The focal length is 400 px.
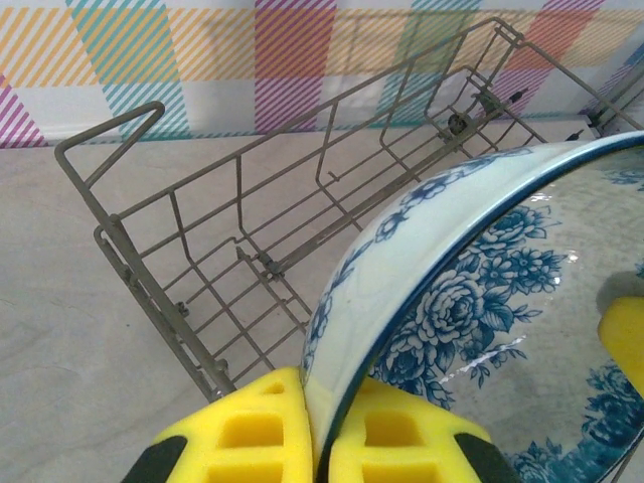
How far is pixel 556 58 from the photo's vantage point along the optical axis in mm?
559

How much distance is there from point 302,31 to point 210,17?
100 mm

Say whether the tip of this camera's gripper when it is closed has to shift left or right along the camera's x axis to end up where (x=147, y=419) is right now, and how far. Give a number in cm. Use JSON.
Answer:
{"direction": "left", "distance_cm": 15.7}

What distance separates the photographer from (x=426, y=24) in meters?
0.463

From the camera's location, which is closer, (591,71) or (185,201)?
(185,201)

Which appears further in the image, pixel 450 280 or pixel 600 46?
pixel 600 46

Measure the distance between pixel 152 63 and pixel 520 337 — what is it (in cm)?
45.4

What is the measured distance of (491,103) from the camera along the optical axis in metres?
0.512

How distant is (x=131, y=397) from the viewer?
0.370 metres

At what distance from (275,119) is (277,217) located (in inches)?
6.12

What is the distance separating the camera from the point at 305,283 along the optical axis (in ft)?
1.472

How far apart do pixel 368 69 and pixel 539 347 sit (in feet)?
1.491

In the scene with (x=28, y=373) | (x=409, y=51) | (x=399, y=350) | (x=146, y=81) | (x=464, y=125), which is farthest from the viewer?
(x=464, y=125)

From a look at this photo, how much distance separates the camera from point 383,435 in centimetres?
7.1

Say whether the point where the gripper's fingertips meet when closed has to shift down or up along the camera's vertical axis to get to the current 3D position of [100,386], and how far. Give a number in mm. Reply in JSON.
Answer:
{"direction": "down", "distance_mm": 101}

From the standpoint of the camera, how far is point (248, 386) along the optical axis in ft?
0.264

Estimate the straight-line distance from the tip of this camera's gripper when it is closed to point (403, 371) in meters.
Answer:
0.040

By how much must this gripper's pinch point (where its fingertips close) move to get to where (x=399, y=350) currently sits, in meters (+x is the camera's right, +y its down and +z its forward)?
(0.025, -0.002, 0.028)

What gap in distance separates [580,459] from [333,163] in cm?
44.9

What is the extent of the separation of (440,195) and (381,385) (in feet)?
0.130

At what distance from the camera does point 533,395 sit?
13.2 centimetres

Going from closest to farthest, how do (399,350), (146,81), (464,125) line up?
1. (399,350)
2. (146,81)
3. (464,125)

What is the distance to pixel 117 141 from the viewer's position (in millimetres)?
516

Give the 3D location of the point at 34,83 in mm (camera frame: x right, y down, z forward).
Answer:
(-304, -173, 422)

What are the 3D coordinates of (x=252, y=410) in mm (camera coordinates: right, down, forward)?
(-12, 30, 71)

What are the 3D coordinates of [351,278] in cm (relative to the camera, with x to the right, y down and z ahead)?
(0.7, 0.7, 7.5)
